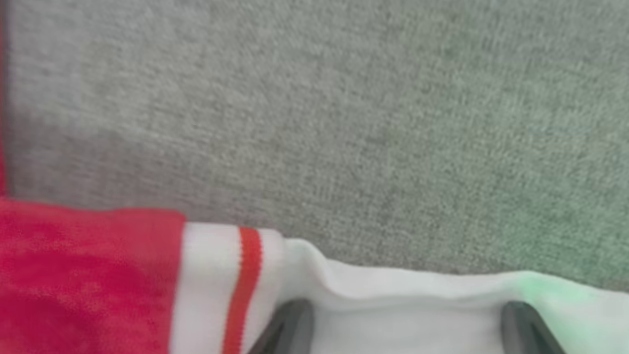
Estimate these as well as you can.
- pixel (541, 180) z-depth: 88 mm
- pixel (348, 102) depth value: 98 mm
- line length pixel (264, 182) to pixel (309, 33): 30 mm
- pixel (221, 27) camera range: 105 mm
